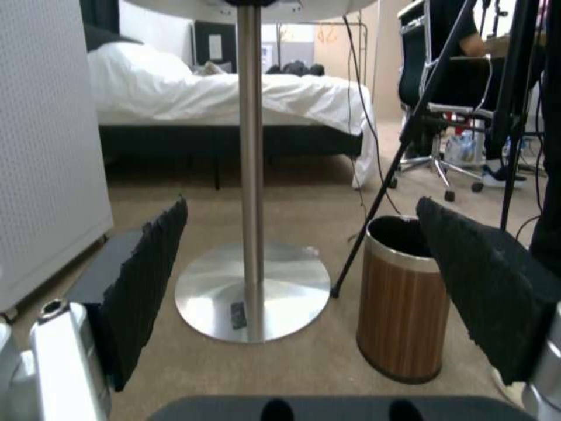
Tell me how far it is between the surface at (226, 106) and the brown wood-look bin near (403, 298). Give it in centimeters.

146.7

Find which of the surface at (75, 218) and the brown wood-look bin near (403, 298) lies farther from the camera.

surface at (75, 218)

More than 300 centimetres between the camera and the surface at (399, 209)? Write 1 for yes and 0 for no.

0

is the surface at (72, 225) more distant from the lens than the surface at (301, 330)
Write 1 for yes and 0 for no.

1

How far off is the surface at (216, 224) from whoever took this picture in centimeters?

147.4

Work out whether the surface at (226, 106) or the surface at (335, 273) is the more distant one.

surface at (226, 106)

